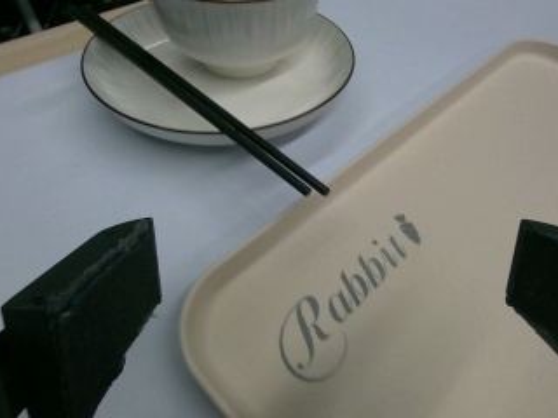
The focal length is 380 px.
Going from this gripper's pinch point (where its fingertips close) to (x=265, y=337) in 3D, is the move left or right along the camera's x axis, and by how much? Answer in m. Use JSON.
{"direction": "left", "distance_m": 0.022}

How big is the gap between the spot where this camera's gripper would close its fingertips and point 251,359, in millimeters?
81

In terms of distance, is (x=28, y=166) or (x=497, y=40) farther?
(x=497, y=40)

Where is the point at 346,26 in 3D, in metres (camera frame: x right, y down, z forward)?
(0.064, -0.173, 0.356)

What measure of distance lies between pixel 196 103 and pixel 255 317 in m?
0.120

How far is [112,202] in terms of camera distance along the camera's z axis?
0.711 feet

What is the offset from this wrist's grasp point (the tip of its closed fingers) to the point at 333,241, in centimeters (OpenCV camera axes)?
(1.3, 1.0, 8.8)

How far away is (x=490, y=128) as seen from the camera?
10.22 inches

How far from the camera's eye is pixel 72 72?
29.3cm

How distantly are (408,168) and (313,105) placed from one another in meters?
0.075

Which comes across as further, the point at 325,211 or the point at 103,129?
the point at 103,129

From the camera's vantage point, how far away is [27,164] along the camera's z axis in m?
0.234

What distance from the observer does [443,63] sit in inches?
12.50

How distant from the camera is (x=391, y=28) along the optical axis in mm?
355

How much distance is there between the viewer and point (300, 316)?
0.573ft

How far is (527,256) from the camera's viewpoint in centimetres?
8.3

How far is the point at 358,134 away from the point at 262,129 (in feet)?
0.259

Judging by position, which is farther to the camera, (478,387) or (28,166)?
(28,166)

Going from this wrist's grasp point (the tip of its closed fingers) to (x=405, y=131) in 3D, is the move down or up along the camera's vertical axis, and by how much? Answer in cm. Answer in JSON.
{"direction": "up", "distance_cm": 5.9}

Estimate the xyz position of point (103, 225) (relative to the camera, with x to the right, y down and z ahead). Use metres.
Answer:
(-0.093, 0.009, 0.208)

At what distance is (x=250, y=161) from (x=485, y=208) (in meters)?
0.144

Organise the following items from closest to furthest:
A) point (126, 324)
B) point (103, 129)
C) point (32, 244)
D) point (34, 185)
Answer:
point (126, 324) → point (32, 244) → point (34, 185) → point (103, 129)

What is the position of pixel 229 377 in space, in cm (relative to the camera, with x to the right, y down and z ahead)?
(-2.0, 7.0, 15.8)

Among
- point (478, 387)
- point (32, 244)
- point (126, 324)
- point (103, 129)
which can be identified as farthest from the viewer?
point (103, 129)

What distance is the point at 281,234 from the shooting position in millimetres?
199

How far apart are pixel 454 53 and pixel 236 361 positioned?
12.49 inches

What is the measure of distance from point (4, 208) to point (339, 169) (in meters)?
0.186
